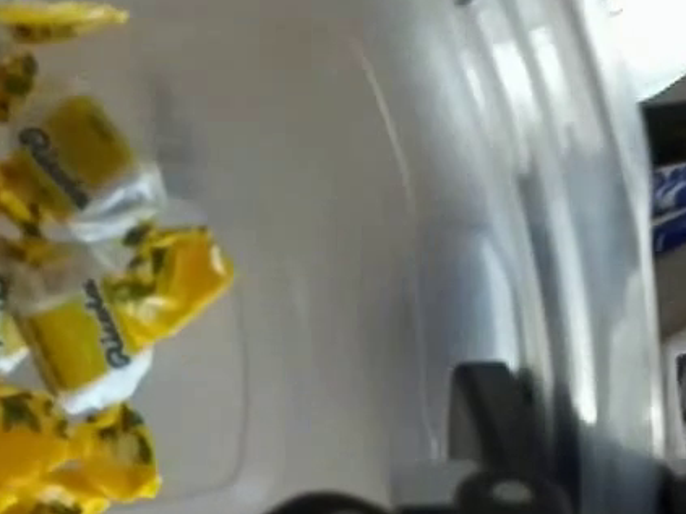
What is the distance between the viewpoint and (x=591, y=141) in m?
0.157

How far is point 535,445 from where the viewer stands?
15.5 centimetres

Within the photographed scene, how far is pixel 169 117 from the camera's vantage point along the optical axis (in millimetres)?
207

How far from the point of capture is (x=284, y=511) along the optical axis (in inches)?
4.92

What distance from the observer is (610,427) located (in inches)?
6.02

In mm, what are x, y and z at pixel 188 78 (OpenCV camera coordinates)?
(-26, -30, 204)

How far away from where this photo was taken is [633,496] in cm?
14.1

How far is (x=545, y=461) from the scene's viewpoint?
0.154 metres

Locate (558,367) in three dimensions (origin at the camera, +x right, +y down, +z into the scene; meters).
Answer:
(0.029, 0.015, 0.159)

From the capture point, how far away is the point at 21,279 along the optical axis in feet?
0.630

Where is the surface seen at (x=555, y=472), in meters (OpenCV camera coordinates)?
(0.027, 0.028, 0.153)

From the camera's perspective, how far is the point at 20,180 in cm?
19.2
